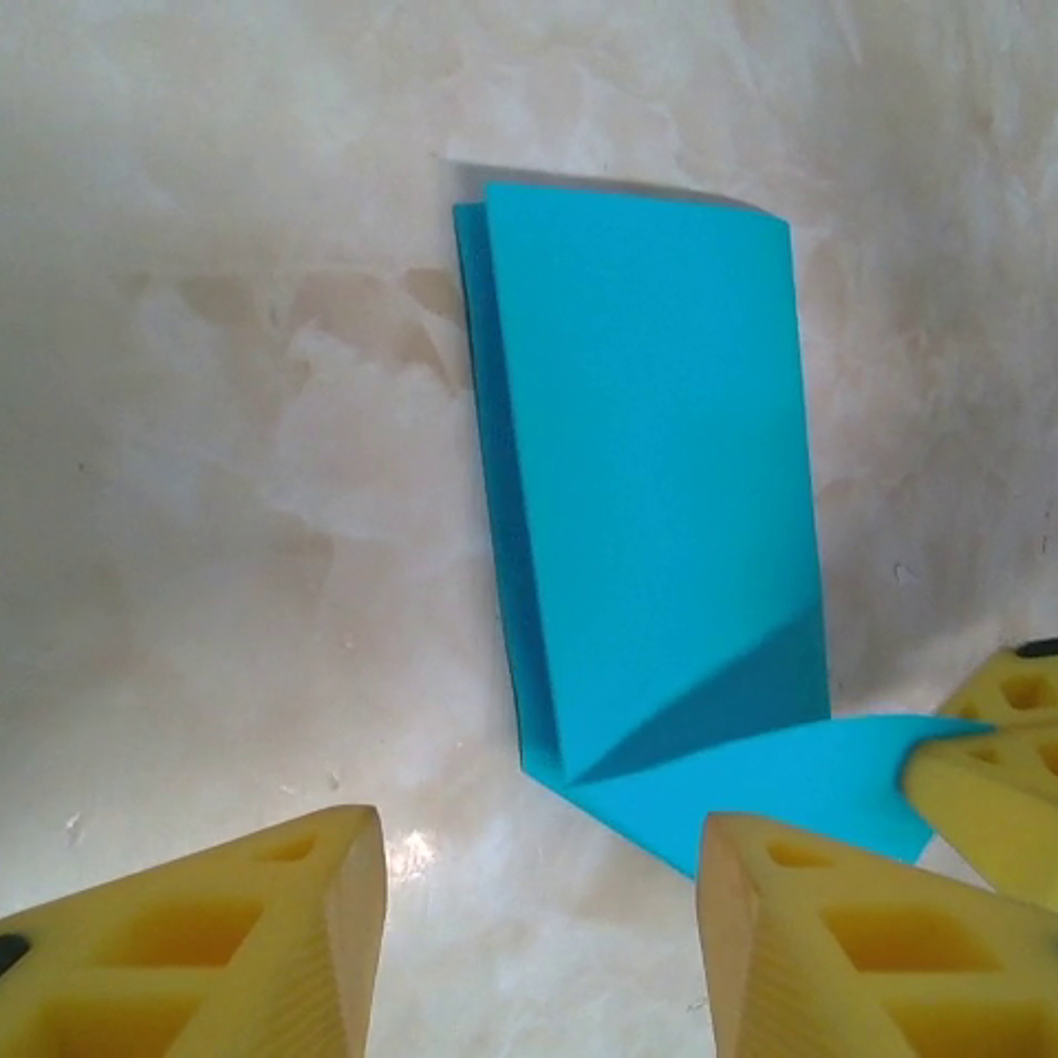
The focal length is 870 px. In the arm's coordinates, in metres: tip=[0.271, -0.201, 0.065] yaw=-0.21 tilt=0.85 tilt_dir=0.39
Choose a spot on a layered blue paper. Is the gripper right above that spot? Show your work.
Layered blue paper: at (633, 320)
Spot straight below the gripper: (307, 758)
Gap right in the picture ≈ 0.065 m
Gap up in the picture ≈ 0.075 m
Picture right, in the arm's axes = (cos(yaw), sin(yaw)) = (cos(-0.21), sin(-0.21)) = (0.978, -0.208)
Picture up, in the arm's axes = (-sin(yaw), cos(yaw)) = (0.208, 0.978)
Move = gap right · picture right + gap up · picture up = 0.065 · (0.978, -0.208) + 0.075 · (0.208, 0.978) = (0.079, 0.060) m
New position = tip + move = (0.271, -0.201) + (0.079, 0.060) = (0.350, -0.141) m
Length of the move = √(0.079² + 0.060²) = 0.099 m
Lined up (within 0.02 m)? 0.099 ≥ 0.02, so no
